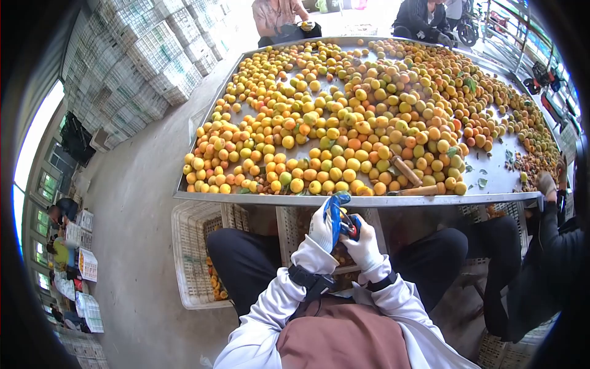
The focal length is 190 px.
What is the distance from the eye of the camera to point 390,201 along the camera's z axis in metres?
0.44

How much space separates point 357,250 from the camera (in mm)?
365

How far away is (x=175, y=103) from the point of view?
5.699 ft

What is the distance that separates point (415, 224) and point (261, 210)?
0.79m

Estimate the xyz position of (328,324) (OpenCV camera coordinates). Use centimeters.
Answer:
(4.7, 25.8, 27.3)

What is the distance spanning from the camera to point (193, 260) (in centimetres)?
80.0

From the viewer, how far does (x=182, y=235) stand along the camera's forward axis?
81.0cm

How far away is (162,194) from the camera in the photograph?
1215 mm

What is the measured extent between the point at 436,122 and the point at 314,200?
47.2 centimetres

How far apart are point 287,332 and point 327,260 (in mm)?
168

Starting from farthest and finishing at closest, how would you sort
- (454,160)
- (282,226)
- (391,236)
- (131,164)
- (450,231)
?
(131,164)
(391,236)
(282,226)
(454,160)
(450,231)

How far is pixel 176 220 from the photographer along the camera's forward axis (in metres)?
0.81

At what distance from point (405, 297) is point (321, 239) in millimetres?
233

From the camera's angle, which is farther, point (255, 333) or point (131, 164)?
point (131, 164)

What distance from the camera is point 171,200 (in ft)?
3.87

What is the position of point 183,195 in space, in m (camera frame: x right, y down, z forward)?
(-0.448, 0.044, 0.607)

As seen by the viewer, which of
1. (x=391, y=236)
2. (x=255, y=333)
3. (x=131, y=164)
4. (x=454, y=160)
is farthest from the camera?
(x=131, y=164)

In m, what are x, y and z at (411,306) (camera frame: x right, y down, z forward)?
(0.240, 0.267, 0.296)

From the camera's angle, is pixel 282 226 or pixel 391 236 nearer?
pixel 282 226

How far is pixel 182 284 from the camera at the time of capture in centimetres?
64.5

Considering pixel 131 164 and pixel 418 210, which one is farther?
pixel 131 164

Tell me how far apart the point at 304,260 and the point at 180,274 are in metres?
0.71

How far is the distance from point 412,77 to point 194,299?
4.424 feet
